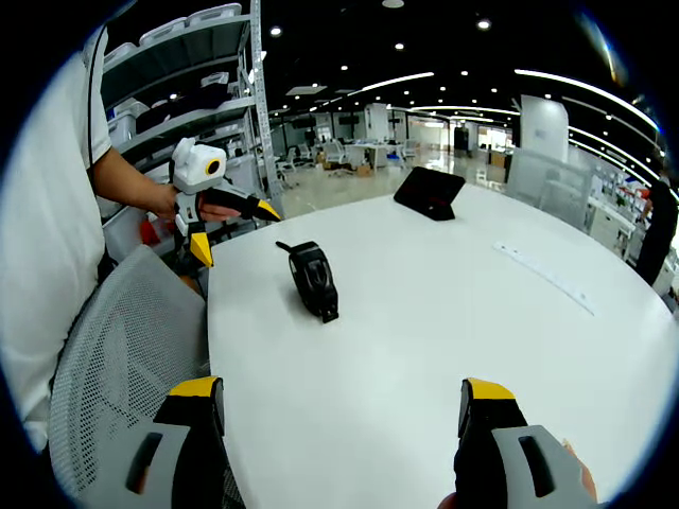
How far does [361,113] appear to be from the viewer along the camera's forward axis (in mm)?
4967

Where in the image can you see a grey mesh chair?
[118,371]

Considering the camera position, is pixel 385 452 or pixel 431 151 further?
pixel 431 151

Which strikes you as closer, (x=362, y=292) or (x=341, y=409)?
(x=341, y=409)

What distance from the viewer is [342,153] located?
4475mm

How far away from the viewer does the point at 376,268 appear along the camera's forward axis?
1.258ft

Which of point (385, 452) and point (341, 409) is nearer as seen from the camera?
point (385, 452)

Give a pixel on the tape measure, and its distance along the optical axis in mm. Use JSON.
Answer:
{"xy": [315, 278], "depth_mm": 288}

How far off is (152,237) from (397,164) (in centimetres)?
469.7

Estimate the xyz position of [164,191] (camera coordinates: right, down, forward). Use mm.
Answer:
(-277, -120, 254)

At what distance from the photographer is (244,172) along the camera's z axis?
3.568ft

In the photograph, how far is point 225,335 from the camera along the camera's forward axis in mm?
283

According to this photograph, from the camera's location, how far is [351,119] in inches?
195.84

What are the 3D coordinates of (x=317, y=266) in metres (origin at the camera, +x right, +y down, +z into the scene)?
(-0.032, -0.002, 0.288)

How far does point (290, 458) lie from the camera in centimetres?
14.7

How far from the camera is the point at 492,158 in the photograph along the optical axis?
407.2 cm

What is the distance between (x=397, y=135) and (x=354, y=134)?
44.07 inches

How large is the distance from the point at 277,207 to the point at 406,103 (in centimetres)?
578.8

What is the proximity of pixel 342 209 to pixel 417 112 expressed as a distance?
5.930 meters
